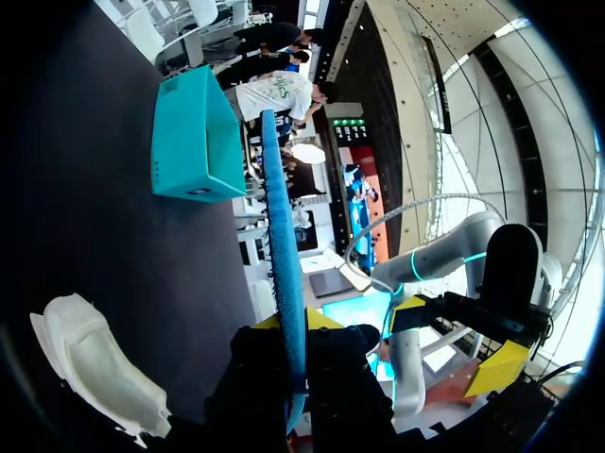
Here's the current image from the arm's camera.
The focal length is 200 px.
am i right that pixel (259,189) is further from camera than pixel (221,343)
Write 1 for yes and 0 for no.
1
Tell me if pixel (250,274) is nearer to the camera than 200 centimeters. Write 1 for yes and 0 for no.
0
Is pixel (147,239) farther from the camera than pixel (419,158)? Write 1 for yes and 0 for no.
0
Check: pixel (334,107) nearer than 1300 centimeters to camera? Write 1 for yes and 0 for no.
1
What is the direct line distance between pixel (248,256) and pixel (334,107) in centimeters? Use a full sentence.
The vector from pixel (248,256) to pixel (334,107) has a length of 611 centimeters.
